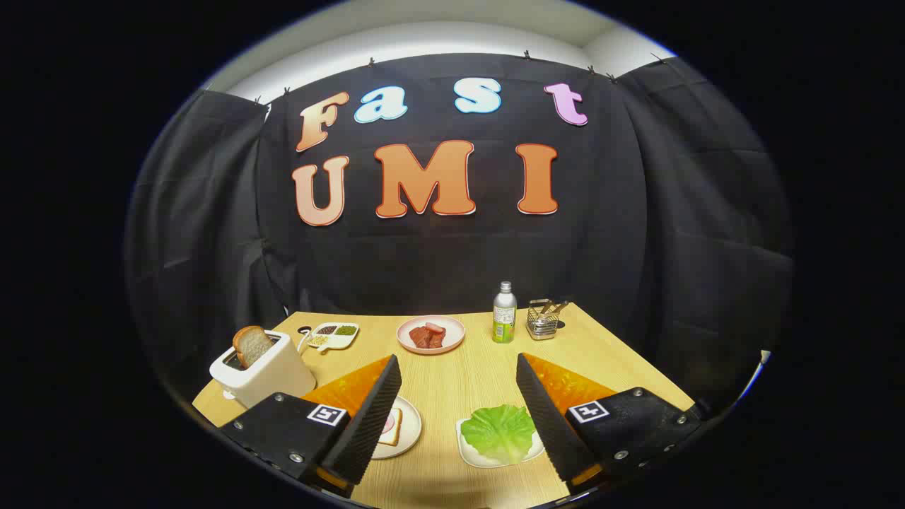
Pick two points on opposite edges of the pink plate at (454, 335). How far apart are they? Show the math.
Actual size ≈ 20.3 cm
Opposite edges: (397, 335), (464, 335)
Apparent size = 464 − 397 = 67 px
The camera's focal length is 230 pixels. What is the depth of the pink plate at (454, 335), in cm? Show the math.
Distance = focal length × actual size / apparent size = 230 × 20.3 / 67 = 69.7 cm
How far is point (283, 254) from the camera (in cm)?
92.3
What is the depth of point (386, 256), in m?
0.891
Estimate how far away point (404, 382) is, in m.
0.459
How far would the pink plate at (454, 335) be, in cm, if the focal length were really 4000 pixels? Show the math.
Distance = focal length × actual size / apparent size = 4000 × 20.3 / 67 = 1211.9 cm
